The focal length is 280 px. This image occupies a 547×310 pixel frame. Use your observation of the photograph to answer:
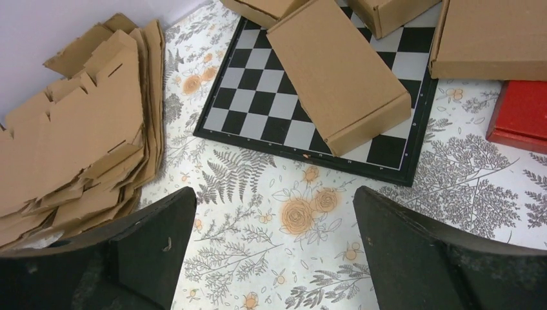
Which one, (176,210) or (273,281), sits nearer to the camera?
(176,210)

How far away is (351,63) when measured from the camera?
0.974ft

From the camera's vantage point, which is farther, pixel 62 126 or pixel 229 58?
pixel 62 126

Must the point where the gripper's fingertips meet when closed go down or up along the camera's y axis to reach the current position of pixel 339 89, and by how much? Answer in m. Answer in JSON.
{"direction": "up", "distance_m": 0.091}

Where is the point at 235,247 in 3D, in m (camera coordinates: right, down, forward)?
(-0.054, 0.119, 0.371)

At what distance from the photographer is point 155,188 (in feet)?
1.53

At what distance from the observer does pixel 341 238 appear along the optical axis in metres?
0.32

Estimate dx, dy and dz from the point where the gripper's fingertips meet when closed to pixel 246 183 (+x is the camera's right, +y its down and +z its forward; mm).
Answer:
(-42, 18, 244)

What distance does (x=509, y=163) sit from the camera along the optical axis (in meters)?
0.27

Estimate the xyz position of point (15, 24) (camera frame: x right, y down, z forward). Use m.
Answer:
(-0.523, -0.267, 0.555)

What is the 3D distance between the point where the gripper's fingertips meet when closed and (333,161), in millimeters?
192

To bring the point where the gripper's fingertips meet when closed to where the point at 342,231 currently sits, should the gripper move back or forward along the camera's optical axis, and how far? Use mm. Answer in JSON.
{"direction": "forward", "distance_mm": 171}

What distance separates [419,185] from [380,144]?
60 mm

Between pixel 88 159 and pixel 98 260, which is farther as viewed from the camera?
pixel 88 159

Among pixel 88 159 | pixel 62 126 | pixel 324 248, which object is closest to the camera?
pixel 324 248

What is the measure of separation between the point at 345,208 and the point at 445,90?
17.9 cm

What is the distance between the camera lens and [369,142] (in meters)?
0.32

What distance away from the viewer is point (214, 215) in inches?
15.73

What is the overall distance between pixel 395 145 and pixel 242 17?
0.34m

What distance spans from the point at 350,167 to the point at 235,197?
0.552 ft

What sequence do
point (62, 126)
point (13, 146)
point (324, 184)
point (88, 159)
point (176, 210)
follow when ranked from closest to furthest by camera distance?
point (176, 210) → point (324, 184) → point (88, 159) → point (62, 126) → point (13, 146)

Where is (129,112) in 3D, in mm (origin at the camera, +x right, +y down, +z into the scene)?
(-273, -86, 516)

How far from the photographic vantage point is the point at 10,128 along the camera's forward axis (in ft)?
2.33

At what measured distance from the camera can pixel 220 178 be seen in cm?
41.4

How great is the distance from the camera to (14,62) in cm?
62.9

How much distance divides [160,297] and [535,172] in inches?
13.08

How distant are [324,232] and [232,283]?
0.14 metres
